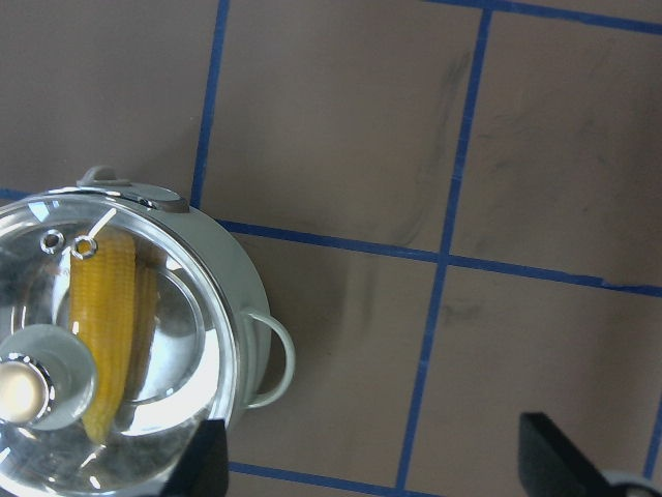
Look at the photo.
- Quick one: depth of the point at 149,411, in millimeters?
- The point at 149,411 sits about 398 millimeters away.
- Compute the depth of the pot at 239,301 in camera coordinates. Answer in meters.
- Looks like 0.355 meters.
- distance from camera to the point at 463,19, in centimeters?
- It's about 43.4 centimeters away.
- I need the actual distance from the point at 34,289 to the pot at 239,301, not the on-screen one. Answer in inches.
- Just about 6.7 inches.
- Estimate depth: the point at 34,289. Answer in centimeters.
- Around 38.1 centimeters.
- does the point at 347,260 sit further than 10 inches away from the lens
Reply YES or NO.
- YES.
